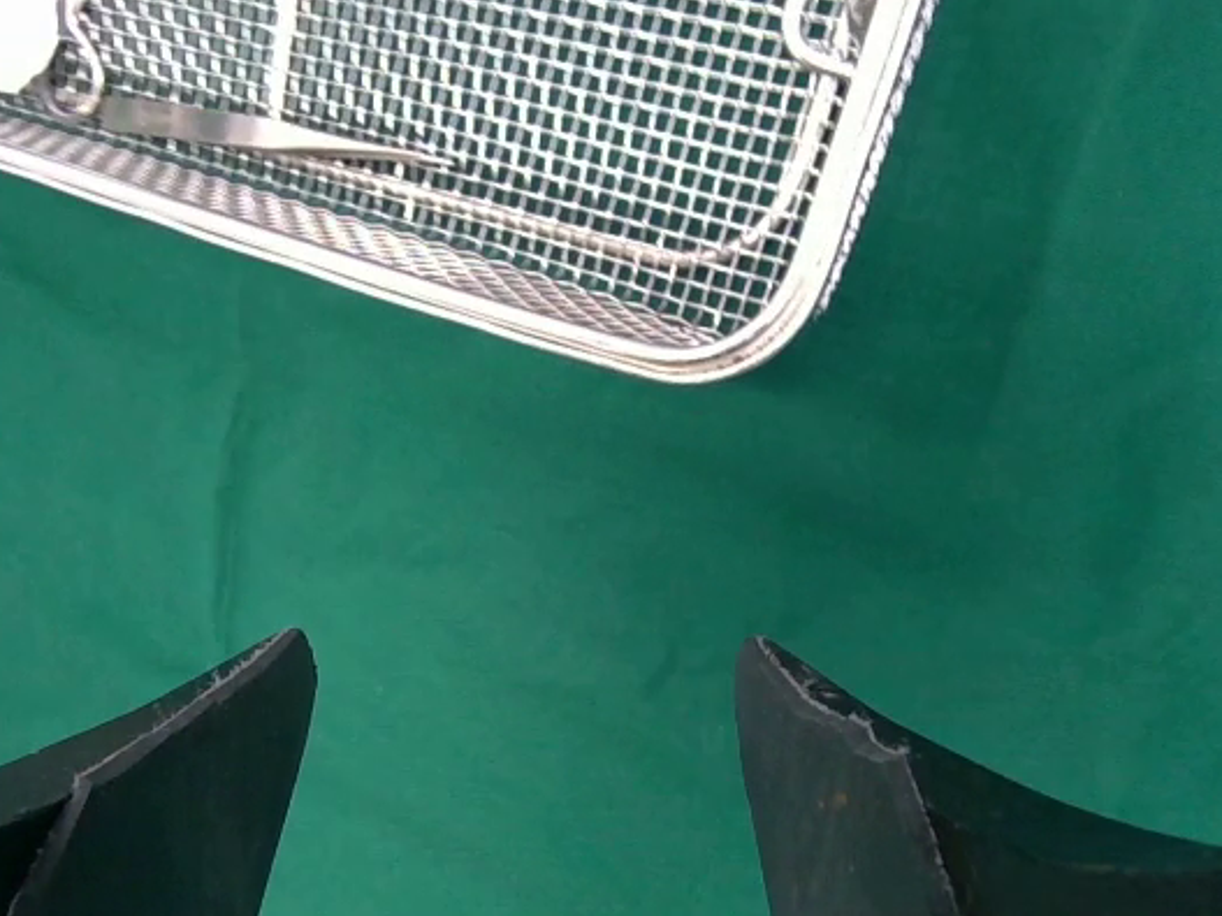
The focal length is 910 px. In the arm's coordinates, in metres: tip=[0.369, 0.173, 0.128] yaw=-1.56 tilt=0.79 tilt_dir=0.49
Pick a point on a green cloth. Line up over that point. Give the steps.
Green cloth: pixel (124, 448)
Going straight down, the gripper lands at: (708, 541)
Gap right in the picture ≈ -0.222 m
Gap up in the picture ≈ 0.016 m
Picture right, in the arm's axes = (cos(yaw), sin(yaw)) = (cos(-1.56), sin(-1.56)) = (0.011, -1.000)
Picture up, in the arm's axes = (-sin(yaw), cos(yaw)) = (1.000, 0.011)
Move = gap right × picture right + gap up × picture up = -0.222 × (0.011, -1.000) + 0.016 × (1.000, 0.011) = (0.014, 0.222) m
Target = tip + move = (0.369, 0.173) + (0.014, 0.222) = (0.383, 0.395) m
Length of the move = √(0.014² + 0.222²) = 0.222 m
Lined up to begin with (within 0.02 m)? 0.222 ≥ 0.02, so no
